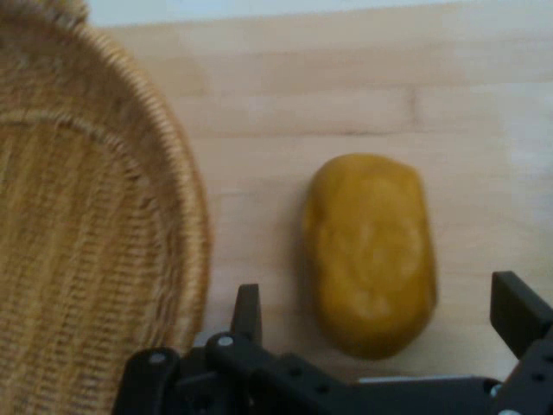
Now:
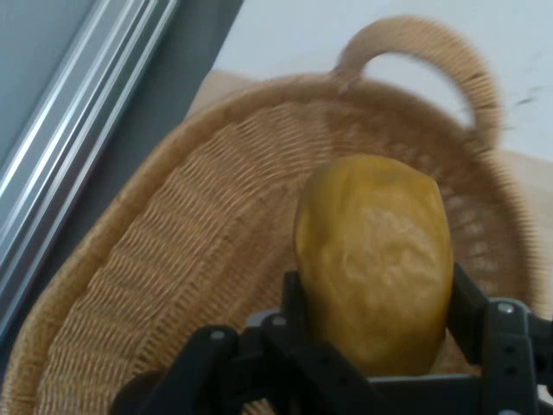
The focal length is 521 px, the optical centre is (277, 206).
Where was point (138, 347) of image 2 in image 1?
out of view
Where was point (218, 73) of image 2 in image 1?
out of view
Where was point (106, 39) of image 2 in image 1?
out of view
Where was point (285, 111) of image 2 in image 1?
out of view
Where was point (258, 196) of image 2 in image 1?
out of view
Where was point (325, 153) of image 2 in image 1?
out of view
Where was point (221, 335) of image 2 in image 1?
on the gripper
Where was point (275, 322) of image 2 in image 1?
on the gripper
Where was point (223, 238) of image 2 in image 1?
out of view
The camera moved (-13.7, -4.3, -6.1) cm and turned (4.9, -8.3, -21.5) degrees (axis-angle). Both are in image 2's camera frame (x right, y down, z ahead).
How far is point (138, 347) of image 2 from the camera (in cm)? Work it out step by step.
Match in image 1: out of view, so can't triangulate
Depth: about 38.2 cm
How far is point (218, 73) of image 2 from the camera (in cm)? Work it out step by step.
Match in image 1: out of view, so can't triangulate
Depth: about 44.1 cm
